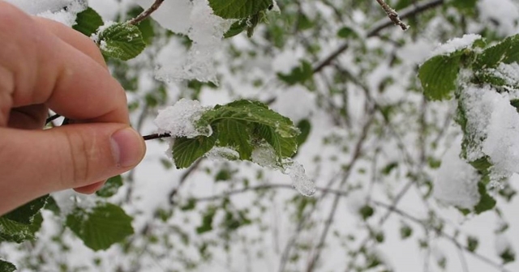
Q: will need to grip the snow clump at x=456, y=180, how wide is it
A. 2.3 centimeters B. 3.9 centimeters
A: A
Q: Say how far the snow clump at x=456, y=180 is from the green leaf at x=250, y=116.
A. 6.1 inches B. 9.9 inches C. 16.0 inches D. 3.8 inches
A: A
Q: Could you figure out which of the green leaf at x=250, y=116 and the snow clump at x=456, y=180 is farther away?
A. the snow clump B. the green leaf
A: A
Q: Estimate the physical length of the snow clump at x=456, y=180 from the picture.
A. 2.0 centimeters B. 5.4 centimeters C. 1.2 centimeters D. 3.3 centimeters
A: D
